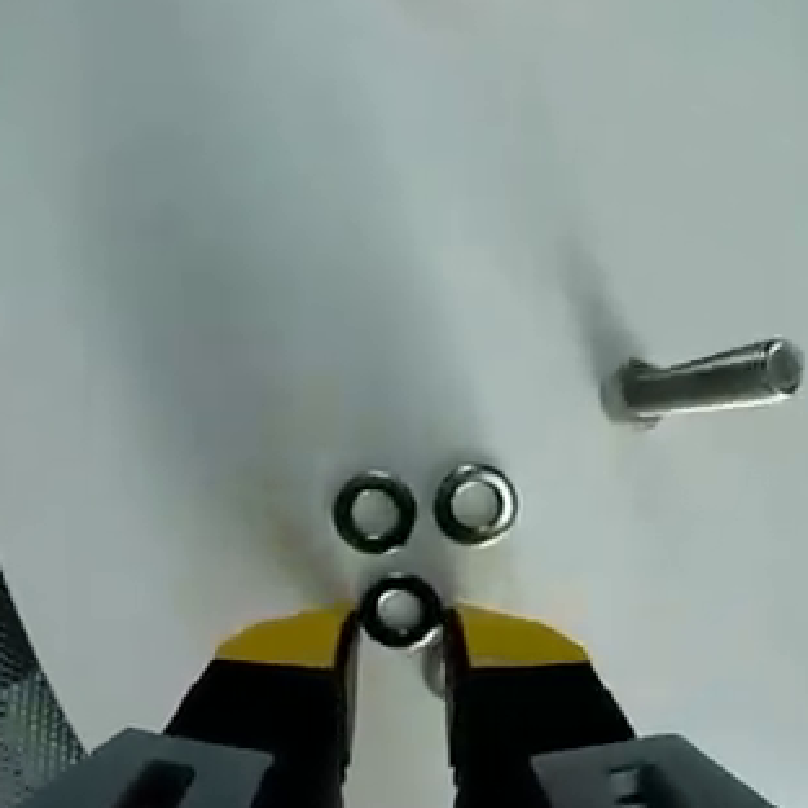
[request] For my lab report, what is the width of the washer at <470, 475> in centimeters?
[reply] 1.8 centimeters
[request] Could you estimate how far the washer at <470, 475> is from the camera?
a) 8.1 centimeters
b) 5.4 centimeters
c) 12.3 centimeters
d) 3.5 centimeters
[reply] c
